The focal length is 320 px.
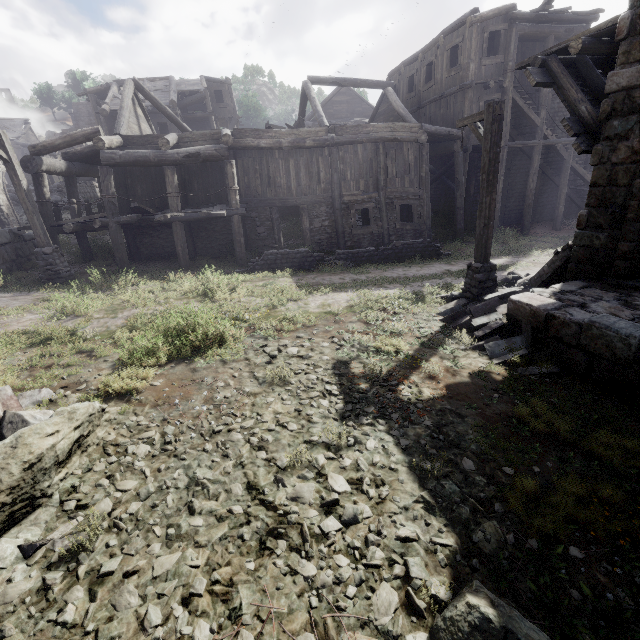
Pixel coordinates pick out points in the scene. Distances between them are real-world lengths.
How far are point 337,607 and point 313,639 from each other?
0.90 feet

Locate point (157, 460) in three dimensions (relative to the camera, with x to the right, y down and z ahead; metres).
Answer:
(-2.02, 1.74, 3.97)

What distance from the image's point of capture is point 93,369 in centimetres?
596

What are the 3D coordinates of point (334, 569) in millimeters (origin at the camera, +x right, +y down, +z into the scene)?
(130, 2231, 2861)

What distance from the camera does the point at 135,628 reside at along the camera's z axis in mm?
2496

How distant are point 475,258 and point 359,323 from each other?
359 centimetres

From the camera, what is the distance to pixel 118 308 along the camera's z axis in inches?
341

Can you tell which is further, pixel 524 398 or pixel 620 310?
pixel 620 310

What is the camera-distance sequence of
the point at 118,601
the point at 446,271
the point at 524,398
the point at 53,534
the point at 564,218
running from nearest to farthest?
the point at 118,601 → the point at 53,534 → the point at 524,398 → the point at 446,271 → the point at 564,218

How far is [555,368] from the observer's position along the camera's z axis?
18.5 feet

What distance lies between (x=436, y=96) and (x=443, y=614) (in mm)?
22592

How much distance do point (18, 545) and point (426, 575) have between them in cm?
374

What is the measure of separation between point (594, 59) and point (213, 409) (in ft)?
38.8

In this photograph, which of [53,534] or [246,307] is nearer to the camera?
[53,534]

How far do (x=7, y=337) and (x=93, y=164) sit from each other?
12.8m

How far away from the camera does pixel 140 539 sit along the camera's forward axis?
3.06 metres

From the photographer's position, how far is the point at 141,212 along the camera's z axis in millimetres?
12211

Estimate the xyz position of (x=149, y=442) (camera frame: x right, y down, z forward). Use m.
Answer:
(-2.26, 1.62, 4.24)

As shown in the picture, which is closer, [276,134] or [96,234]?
[276,134]

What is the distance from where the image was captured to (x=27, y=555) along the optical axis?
293 cm

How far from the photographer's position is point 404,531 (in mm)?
3131

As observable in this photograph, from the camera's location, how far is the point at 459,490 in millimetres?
3580

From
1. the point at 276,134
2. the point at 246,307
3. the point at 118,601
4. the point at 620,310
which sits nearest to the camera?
the point at 118,601
